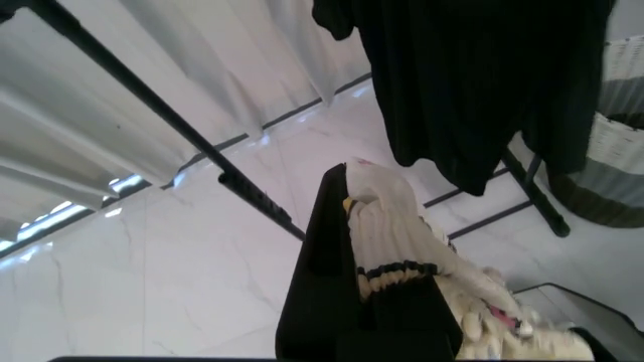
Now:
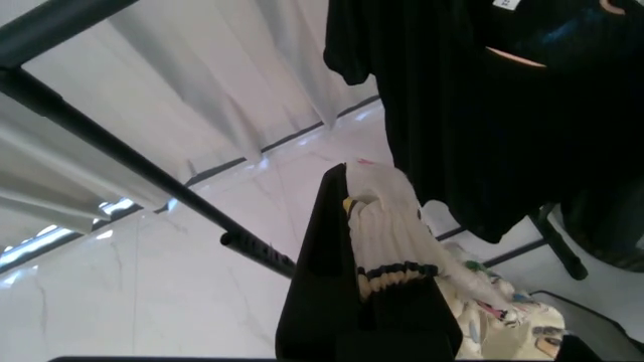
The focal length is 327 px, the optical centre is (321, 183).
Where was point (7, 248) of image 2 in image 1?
[24, 225]
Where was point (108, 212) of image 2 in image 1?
[116, 190]
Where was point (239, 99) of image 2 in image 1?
[240, 75]
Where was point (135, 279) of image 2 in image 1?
[144, 250]
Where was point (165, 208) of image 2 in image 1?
[171, 184]
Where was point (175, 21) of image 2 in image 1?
out of view
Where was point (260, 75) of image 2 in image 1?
[259, 52]
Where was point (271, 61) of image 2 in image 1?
[269, 37]
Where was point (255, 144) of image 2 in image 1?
[256, 120]
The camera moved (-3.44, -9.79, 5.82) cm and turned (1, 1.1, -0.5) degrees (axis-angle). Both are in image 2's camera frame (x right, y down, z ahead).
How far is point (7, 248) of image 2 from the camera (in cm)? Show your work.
Match in image 1: (24, 225)
Lens distortion: too large to triangulate
Depth by eye ≈ 177.1 cm
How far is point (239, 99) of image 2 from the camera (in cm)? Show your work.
Match in image 1: (240, 75)
Lens distortion: small
Corrected for the turn = (240, 75) rotated by (-1, -1.1, 0.5) degrees = (235, 80)
Shift in y = 80 - 99 = -19 px
Pixels from centre = 80 - 183 = -103 px
Depth = (focal length · move down - pixels from centre · move ahead) / shift = (327 · (-9.79) - (-103) · 5.82) / (-19) = (-3201.33 - (-599.46)) / (-19) = -2601.87 / (-19) = 136.9 cm
